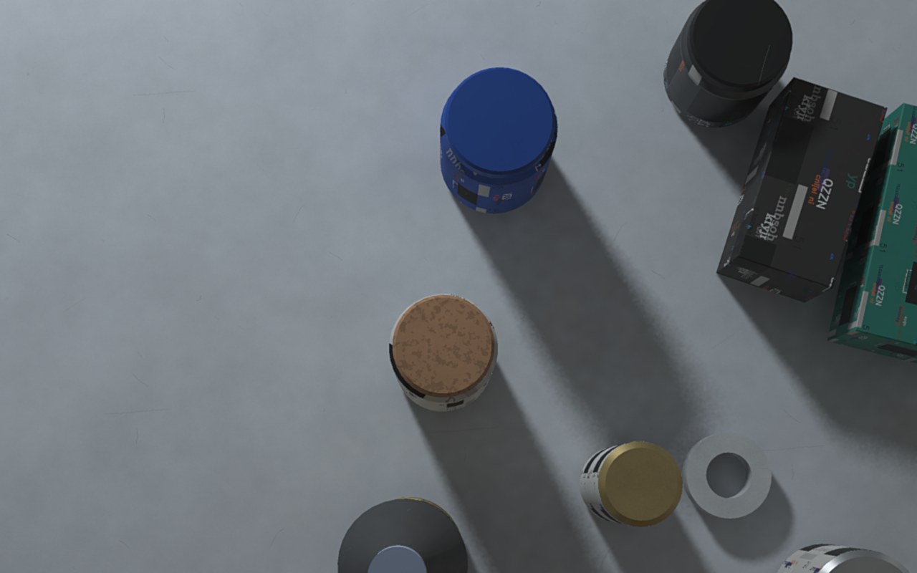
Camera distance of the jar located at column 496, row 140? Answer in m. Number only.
0.961
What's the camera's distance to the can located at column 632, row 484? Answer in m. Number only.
0.927
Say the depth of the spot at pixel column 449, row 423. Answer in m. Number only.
1.064
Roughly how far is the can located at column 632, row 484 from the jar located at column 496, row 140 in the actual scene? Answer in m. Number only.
0.236
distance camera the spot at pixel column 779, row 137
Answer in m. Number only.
1.014
